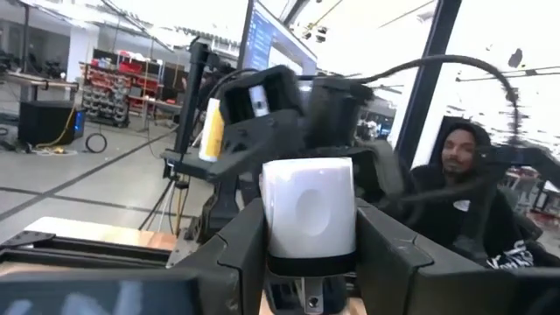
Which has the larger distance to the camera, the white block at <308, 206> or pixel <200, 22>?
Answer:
Pixel <200, 22>
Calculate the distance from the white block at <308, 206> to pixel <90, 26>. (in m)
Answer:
5.475 metres
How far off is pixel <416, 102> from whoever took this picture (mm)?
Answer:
582 millimetres
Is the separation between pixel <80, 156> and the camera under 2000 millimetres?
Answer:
Nope
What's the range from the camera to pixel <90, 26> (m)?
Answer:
4.249 metres
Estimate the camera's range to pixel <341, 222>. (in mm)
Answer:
89 millimetres
